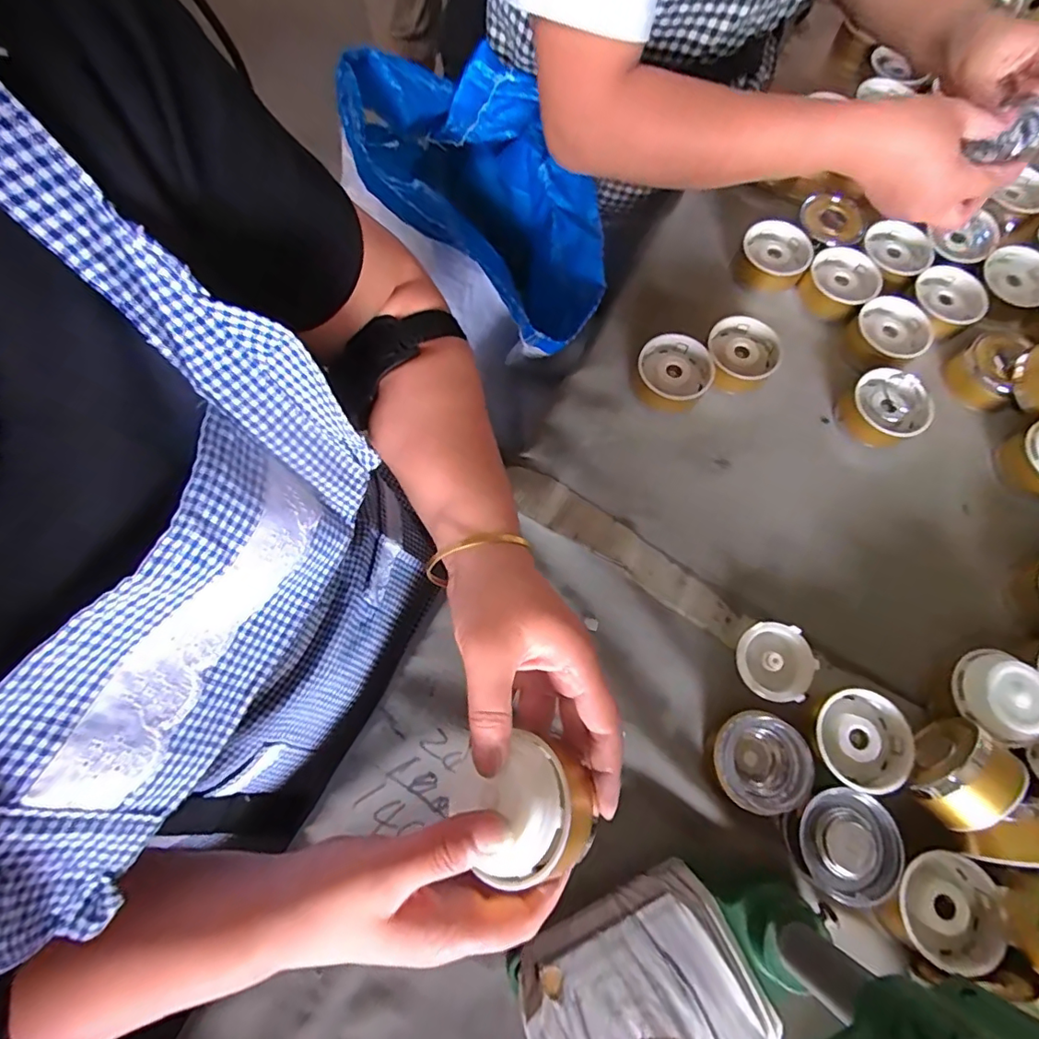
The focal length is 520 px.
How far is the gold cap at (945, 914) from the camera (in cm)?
34.5
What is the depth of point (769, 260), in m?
0.508
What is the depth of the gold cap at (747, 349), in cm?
49.5
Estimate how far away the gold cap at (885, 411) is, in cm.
47.5
